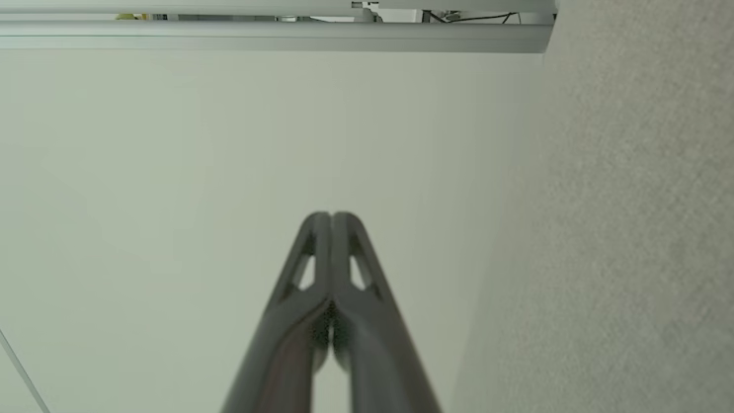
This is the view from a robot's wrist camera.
Comparing how far the spot at (x=230, y=70) and the spot at (x=371, y=175) are from the camera, the nearer is the spot at (x=230, y=70).
Between the spot at (x=431, y=303) and the spot at (x=152, y=195), the one that lies farther from the camera is the spot at (x=431, y=303).
In this photo, of the spot at (x=90, y=357) and the spot at (x=184, y=75), the one closer to the camera is the spot at (x=184, y=75).
In this image, the depth of the spot at (x=401, y=157) is roughly 75.2 cm.
The straight-line distance between the spot at (x=230, y=70) and the spot at (x=152, y=195) is 26.8 cm.
As the crow flies, the spot at (x=431, y=303) to the spot at (x=371, y=175) is 32.6 cm.
